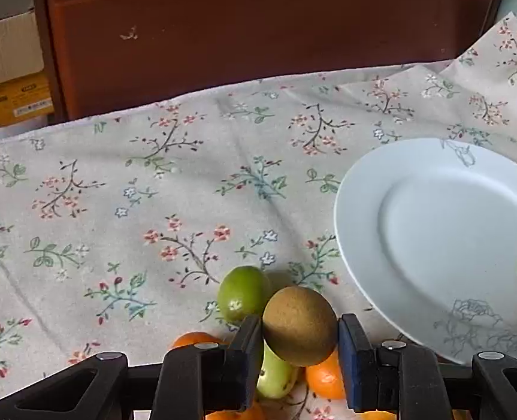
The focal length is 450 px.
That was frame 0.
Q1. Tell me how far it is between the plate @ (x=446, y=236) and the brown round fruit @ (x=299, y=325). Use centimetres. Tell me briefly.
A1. Looks like 18.6 centimeters.

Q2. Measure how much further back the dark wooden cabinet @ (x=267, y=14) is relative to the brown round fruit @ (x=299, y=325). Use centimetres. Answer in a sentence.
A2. The dark wooden cabinet @ (x=267, y=14) sits 21.0 centimeters further back.

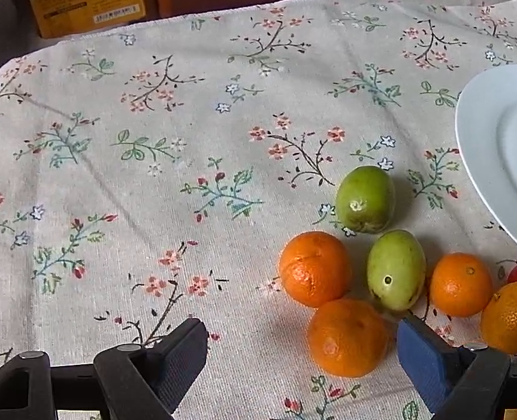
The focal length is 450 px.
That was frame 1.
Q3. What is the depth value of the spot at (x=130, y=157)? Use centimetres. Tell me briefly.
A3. Roughly 24.9 centimeters.

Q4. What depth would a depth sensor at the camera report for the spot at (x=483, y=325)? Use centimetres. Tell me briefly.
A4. Looks like 17.4 centimeters.

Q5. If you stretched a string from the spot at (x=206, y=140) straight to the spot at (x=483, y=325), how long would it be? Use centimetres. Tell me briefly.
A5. Around 17.7 centimeters, point to point.

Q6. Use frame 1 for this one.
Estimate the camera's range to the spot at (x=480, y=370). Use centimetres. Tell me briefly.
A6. Maybe 8.2 centimeters.

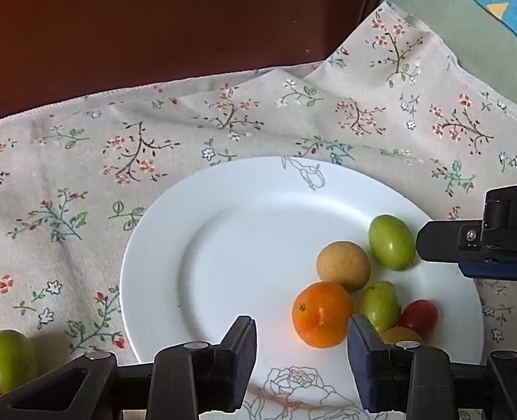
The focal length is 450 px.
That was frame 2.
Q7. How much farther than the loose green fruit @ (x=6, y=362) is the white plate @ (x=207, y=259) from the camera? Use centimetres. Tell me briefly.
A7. Estimated 8.2 centimeters.

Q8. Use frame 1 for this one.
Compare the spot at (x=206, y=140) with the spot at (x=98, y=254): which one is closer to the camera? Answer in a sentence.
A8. That would be the spot at (x=98, y=254).

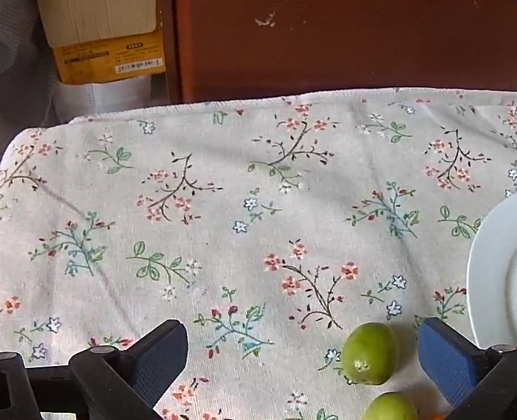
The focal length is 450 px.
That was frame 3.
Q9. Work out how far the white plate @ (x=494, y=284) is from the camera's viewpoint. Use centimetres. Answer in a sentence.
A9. That's 24.4 centimeters.

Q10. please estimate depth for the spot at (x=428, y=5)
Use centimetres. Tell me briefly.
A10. Somewhere near 28.7 centimeters.

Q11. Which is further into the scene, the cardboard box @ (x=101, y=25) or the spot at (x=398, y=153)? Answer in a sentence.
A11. The cardboard box @ (x=101, y=25) sits farther back.

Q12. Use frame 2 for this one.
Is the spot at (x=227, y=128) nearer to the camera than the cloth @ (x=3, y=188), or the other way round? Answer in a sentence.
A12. The cloth @ (x=3, y=188) is closest.

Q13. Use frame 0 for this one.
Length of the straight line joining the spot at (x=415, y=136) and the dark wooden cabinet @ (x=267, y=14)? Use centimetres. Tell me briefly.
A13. 16.3 centimeters or so.

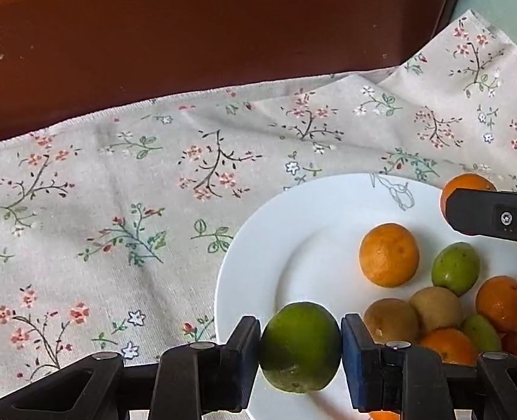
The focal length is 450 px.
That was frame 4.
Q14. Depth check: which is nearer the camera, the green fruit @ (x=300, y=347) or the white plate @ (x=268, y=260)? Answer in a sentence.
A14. It's the green fruit.

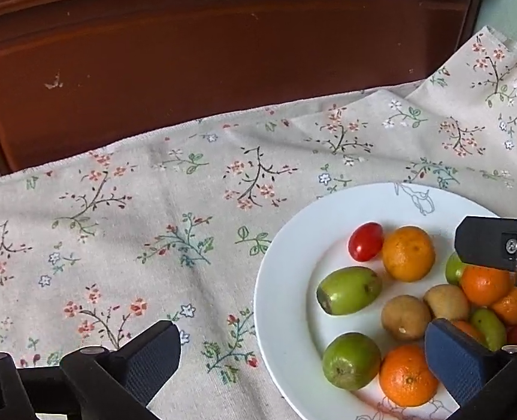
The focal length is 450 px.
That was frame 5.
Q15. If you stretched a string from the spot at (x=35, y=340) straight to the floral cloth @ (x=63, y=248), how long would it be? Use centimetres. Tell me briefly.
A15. 7.0 centimeters

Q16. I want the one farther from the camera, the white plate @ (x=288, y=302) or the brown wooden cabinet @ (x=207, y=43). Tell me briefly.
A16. The brown wooden cabinet, I'd say.

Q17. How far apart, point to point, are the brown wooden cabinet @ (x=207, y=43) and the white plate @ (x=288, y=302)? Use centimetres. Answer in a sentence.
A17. I'd say 20.1 centimeters.

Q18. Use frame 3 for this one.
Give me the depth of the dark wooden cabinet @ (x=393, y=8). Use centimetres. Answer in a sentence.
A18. It's about 28.9 centimeters away.

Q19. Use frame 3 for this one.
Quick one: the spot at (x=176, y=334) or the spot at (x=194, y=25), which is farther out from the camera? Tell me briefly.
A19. The spot at (x=194, y=25), I'd say.

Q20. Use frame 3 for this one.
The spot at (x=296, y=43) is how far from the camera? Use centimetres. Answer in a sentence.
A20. The depth is 31.3 centimeters.

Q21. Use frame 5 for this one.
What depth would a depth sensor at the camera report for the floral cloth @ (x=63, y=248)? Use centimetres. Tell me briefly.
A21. 28.7 centimeters, roughly.

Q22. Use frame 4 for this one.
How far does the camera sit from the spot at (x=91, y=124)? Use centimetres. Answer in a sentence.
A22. The spot at (x=91, y=124) sits about 30.0 centimeters away.

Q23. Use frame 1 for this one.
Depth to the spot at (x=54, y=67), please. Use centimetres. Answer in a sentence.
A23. That's 29.3 centimeters.

